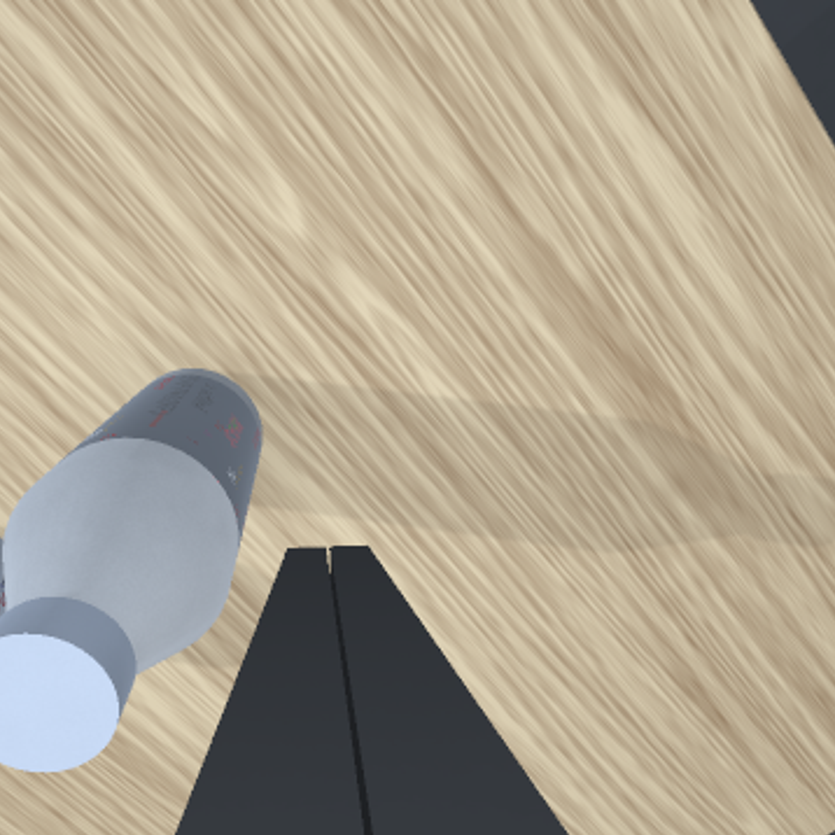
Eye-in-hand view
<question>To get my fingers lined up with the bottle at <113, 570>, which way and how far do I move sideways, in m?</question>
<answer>left: 0.045 meters</answer>
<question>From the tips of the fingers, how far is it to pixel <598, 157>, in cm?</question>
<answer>22.8 centimeters</answer>
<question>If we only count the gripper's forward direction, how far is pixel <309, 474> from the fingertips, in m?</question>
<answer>0.176 meters</answer>
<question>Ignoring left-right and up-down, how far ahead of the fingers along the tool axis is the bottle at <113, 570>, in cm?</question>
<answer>2.1 centimeters</answer>
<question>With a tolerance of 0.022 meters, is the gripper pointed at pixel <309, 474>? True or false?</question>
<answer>false</answer>
